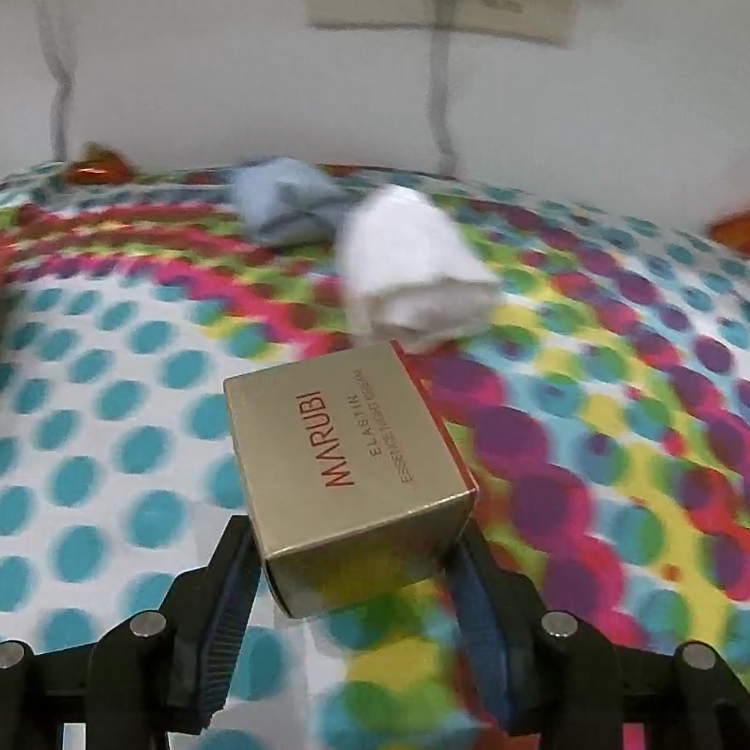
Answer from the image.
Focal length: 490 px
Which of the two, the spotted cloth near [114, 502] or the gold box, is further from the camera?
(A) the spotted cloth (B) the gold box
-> A
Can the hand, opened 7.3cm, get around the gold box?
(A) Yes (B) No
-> A
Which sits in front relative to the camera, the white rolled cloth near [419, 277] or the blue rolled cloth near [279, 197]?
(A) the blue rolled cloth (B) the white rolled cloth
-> B
